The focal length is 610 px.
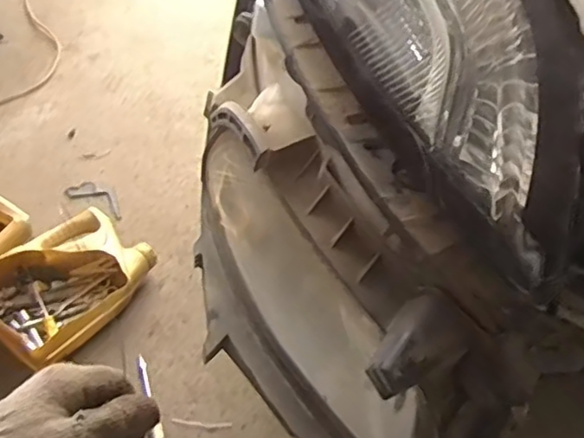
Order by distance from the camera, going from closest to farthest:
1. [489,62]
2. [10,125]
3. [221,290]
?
[489,62]
[221,290]
[10,125]

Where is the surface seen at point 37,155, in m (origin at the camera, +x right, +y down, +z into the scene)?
(-0.593, -0.148, 1.397)

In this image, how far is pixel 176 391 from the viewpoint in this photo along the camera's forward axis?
1.043 m

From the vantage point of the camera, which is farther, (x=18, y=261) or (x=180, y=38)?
(x=180, y=38)

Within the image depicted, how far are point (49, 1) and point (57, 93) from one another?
40.8 cm

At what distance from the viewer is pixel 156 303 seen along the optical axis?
45.34 inches

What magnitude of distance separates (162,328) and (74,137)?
1.907ft

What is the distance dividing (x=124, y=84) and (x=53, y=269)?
629mm

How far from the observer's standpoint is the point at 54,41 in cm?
165.8

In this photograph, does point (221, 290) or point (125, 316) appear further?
point (125, 316)

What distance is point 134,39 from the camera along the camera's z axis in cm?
169.2

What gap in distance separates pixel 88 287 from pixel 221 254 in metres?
0.778

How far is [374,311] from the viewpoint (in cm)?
29.3

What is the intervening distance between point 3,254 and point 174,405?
414 millimetres

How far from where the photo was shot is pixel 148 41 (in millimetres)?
1671

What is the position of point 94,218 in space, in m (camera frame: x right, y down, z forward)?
(-0.389, -0.001, 1.186)

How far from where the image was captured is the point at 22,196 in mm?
1315

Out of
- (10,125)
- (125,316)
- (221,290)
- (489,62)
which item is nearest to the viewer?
(489,62)

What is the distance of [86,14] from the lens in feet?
5.666

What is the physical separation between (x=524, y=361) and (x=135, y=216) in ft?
3.645

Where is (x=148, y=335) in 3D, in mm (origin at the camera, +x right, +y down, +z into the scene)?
(-262, 212, 1100)

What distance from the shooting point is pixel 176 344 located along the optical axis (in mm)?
1099

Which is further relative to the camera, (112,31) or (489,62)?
(112,31)
